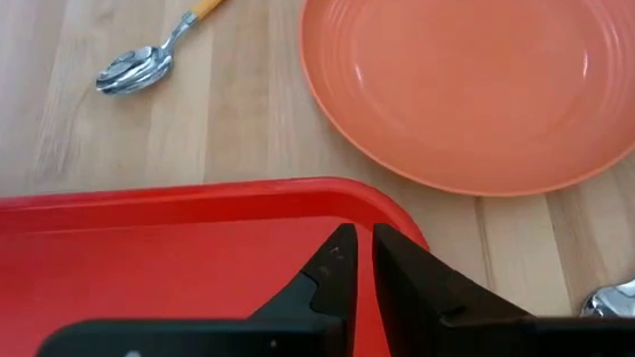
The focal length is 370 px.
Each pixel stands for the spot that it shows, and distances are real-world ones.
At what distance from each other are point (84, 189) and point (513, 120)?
0.324 m

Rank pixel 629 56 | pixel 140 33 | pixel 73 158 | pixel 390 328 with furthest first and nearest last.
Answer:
pixel 140 33 > pixel 73 158 > pixel 629 56 > pixel 390 328

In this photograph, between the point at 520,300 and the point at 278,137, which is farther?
the point at 278,137

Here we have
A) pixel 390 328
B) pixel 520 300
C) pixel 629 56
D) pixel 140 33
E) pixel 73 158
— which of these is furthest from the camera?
pixel 140 33

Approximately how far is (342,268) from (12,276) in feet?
0.994

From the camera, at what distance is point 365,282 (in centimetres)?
24.2

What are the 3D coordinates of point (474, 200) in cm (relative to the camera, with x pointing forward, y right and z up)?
(24.9, 10.7, -1.5)

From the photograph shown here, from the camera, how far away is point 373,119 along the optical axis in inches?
10.64

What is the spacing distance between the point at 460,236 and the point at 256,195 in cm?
13.9

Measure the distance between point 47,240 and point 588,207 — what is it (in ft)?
1.252

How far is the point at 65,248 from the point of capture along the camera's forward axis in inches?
10.74

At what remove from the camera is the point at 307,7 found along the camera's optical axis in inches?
10.67

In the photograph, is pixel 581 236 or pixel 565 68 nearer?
pixel 581 236

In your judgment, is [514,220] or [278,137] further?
[278,137]

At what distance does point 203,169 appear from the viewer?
280 millimetres

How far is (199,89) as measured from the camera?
0.302 metres

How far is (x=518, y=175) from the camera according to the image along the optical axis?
0.234 meters

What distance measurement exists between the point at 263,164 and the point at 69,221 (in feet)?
0.481

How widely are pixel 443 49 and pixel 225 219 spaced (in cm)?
21.0

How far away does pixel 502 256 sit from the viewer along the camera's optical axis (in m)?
0.236

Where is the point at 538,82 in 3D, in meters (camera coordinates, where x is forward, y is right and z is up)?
(0.269, 0.165, 0.071)

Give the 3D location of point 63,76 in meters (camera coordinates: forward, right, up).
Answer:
(0.322, -0.218, 0.088)

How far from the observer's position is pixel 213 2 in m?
0.317
